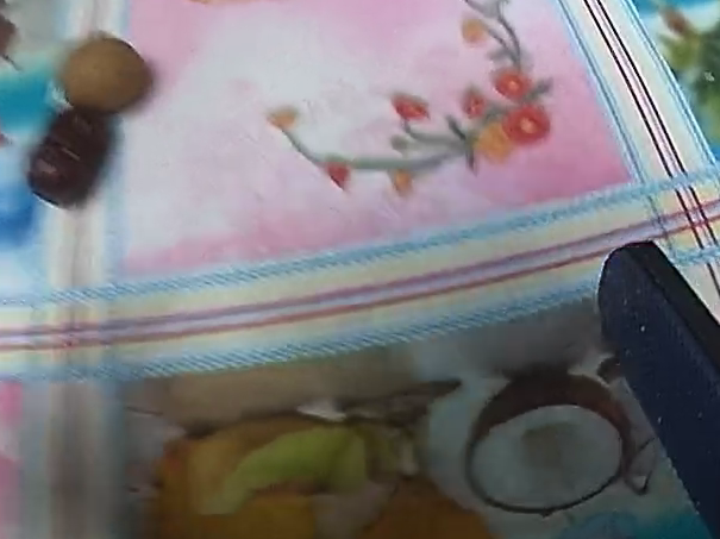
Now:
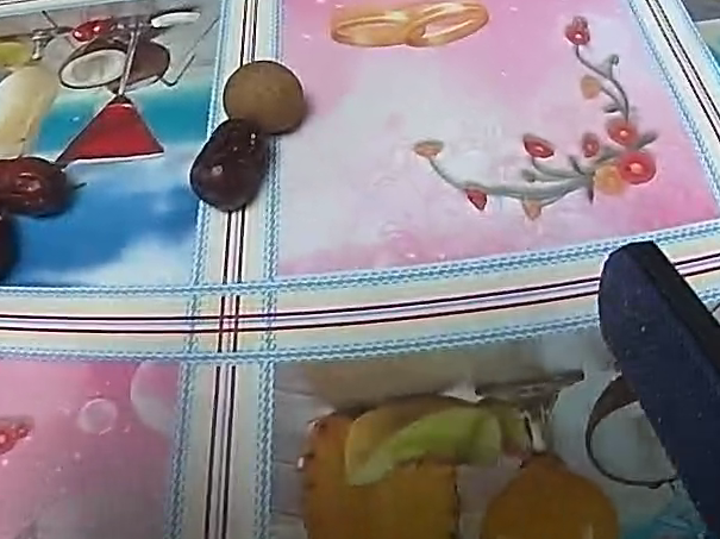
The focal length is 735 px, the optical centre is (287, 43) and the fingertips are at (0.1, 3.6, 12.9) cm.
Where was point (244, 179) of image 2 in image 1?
[76, 171]
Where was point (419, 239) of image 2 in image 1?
[272, 228]
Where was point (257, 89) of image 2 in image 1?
[90, 68]
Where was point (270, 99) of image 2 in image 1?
[104, 77]
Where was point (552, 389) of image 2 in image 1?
[424, 402]
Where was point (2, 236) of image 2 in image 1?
out of view
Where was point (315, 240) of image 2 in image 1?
[160, 236]
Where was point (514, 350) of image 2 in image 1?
[382, 356]
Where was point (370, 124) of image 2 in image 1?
[221, 93]
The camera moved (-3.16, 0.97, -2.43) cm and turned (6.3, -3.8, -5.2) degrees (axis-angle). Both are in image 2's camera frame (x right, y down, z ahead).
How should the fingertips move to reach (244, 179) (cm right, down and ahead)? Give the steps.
Match in image 1: (76, 171)
Lens distortion: small
With the camera's turn undone = (76, 171) rotated by (-6.3, 3.8, 5.2) degrees = (109, 235)
Shift in x = 109 - 244 = -135 px
Pixels from centre = 109 - 287 = -178 px
Depth = (focal length * move right - pixels from centre * move ahead) / shift = (735 * (-3.16) - (-178) * (-2.43)) / (-135) = (-2322.6 - 432.54) / (-135) = -2755.14 / (-135) = 20.4 cm
Right of the camera = (x - centre x) * depth / focal length = (244 - 287) * 20.4 / 735 = -1.2 cm
Down from the camera = (y - centre y) * depth / focal length = (179 - 43) * 20.4 / 735 = 3.8 cm
From the fingertips = (right, down, depth) - fingertips = (-1.2, 3.8, 20.4) - (0.1, 3.6, 12.9) = (-1.3, 0.2, 7.5) cm
Is that point where the fingertips would close? no
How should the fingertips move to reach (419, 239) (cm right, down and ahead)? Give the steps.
Match in image 1: (272, 228)
Lens distortion: small
With the camera's turn undone = (272, 228) rotated by (-6.3, 3.8, 5.2) degrees = (300, 317)
Shift in x = 300 - 419 = -119 px
Pixels from centre = 300 - 287 = 13 px
Depth = (focal length * move right - pixels from centre * move ahead) / shift = (735 * (-3.16) - 13 * (-2.43)) / (-119) = (-2322.6 - (-31.59)) / (-119) = -2291.01 / (-119) = 19.3 cm
Right of the camera ~ 3.6 cm
Down from the camera ~ 5.3 cm
From the fingertips = (right, down, depth) - fingertips = (3.6, 5.3, 19.3) - (0.1, 3.6, 12.9) = (3.5, 1.7, 6.4) cm
Is that point where the fingertips would close? no
